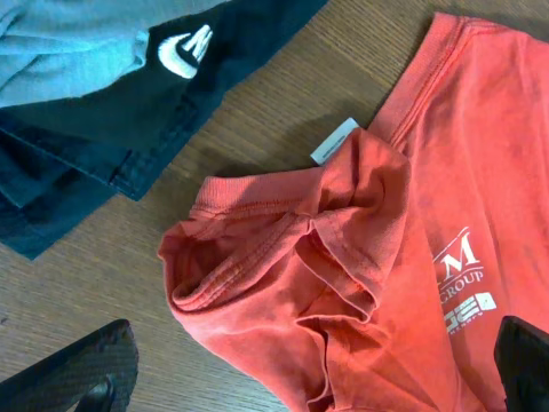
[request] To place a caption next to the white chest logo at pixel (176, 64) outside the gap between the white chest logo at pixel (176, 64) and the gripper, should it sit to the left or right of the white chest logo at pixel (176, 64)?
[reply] Left.
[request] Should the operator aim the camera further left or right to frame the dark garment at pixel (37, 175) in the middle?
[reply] Left.
